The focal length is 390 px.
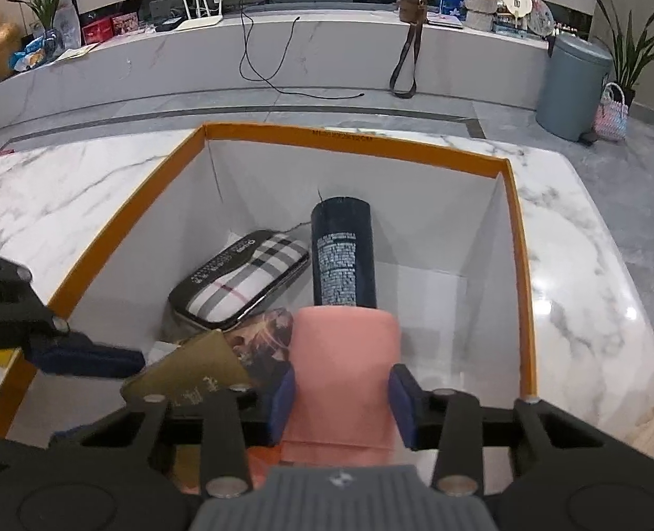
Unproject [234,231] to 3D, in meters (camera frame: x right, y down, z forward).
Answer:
(-0.081, -0.030, 0.339)

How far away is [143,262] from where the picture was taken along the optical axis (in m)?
0.23

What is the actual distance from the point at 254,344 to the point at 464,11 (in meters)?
1.74

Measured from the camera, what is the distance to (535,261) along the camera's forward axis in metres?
0.32

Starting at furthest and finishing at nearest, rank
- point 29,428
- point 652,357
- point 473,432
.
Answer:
point 652,357 > point 29,428 > point 473,432

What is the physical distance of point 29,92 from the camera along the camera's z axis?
157.7 centimetres

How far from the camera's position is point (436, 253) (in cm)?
29.9

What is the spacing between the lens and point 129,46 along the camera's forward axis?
1426 mm

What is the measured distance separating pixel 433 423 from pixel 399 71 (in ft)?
5.30

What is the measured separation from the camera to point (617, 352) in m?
0.25

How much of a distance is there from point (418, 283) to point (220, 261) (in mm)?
154

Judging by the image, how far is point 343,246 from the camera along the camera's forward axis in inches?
9.95

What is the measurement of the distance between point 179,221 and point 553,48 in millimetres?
1544

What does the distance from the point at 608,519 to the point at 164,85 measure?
6.358 ft

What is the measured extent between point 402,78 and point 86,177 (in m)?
1.37

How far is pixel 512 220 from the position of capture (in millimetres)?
198

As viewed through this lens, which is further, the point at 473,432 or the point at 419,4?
the point at 419,4

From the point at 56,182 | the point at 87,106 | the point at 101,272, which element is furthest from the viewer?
the point at 87,106

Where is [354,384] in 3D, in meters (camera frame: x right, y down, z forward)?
(0.009, 0.041, 0.130)

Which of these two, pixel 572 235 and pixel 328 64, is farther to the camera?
pixel 328 64

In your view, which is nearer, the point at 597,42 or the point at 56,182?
the point at 56,182

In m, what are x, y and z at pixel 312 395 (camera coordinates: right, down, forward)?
(-0.005, 0.044, 0.129)

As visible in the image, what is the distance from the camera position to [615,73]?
1279 millimetres
